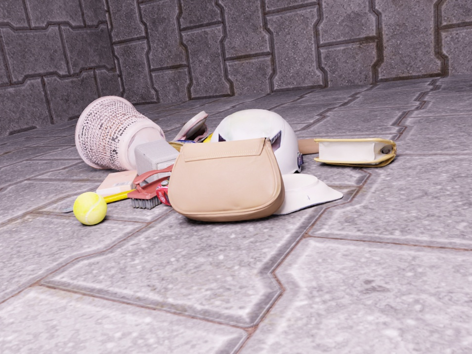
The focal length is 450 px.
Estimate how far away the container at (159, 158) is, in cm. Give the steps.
Opposite edges: (134, 153), (179, 153)
Physical size ≈ 11.1 cm
Apparent size = 179 − 134 = 45 px
Distance from the camera = focal length × physical size / apparent size = 450 × 11.1 / 45 = 111.0 cm
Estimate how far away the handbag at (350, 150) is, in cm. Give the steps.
Opposite edges: (318, 152), (396, 152)
Physical size ≈ 18.4 cm
Apparent size = 396 − 318 = 78 px
Distance from the camera = focal length × physical size / apparent size = 450 × 18.4 / 78 = 106.2 cm
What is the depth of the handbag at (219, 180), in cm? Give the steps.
Opposite edges: (168, 185), (283, 185)
Physical size ≈ 20.8 cm
Apparent size = 283 − 168 = 115 px
Distance from the camera = focal length × physical size / apparent size = 450 × 20.8 / 115 = 81.4 cm
